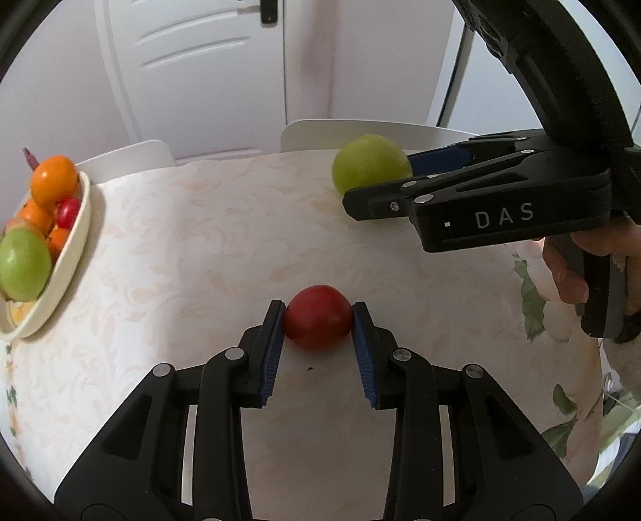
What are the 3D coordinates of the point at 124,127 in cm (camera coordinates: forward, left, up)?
(81.4, 94.4, 57.0)

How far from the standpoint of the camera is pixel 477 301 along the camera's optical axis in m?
0.134

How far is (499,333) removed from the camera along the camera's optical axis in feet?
0.394

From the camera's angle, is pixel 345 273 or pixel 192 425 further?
pixel 345 273

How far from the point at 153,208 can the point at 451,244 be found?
0.681 ft

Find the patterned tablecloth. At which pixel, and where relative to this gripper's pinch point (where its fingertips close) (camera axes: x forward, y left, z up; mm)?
(180, 249), offset (18, 94, 32)

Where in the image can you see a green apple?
[23, 267]

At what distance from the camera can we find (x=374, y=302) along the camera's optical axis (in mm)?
134

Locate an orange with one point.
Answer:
[54,180]

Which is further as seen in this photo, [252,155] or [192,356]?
[252,155]

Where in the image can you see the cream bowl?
(86, 213)

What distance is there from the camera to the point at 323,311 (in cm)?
10.5

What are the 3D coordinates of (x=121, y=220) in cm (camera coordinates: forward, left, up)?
(16.2, 17.1, 2.1)

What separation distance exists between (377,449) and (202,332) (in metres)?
0.111

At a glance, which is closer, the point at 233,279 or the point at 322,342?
the point at 322,342

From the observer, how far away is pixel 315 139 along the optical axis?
0.640 ft

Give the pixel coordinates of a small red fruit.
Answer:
(67, 211)

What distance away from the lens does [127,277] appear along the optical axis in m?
0.133

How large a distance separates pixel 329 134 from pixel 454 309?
163mm

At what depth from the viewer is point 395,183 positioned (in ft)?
0.366

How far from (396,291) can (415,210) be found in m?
0.072

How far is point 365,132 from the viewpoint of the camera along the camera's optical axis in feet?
0.631
